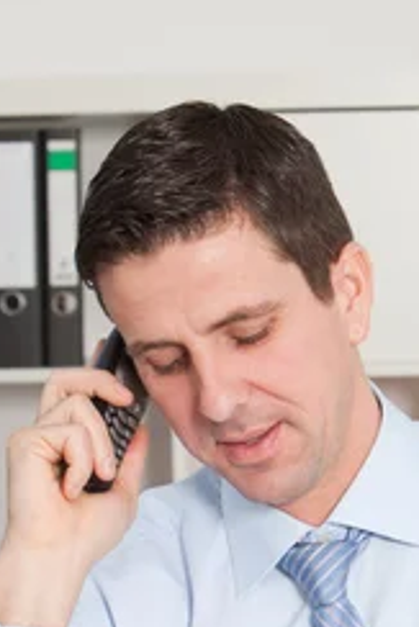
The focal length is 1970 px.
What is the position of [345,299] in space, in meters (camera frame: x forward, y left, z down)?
(1.75, -0.12, -0.01)

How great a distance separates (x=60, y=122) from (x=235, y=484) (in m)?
1.54

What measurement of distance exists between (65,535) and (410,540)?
31 centimetres

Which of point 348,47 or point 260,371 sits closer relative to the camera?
point 260,371

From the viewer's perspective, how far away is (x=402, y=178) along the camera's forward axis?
295 cm

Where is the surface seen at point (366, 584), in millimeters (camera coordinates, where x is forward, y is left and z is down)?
(1721, -138, 238)

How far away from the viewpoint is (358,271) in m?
1.76

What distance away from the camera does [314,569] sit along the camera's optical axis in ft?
5.52

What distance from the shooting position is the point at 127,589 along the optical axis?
176cm

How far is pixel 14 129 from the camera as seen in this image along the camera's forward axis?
299cm

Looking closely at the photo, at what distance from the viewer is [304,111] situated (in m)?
2.96

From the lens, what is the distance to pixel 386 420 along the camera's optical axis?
1.77m

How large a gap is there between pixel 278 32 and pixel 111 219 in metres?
1.65

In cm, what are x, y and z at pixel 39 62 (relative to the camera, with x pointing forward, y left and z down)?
(325, 27, -40)

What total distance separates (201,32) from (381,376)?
66 cm

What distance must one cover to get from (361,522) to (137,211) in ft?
1.12

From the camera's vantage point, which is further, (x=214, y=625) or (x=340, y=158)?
(x=340, y=158)

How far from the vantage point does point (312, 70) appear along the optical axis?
294 cm

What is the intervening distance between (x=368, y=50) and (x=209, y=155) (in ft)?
5.25

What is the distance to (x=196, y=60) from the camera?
321cm

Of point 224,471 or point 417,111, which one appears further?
point 417,111
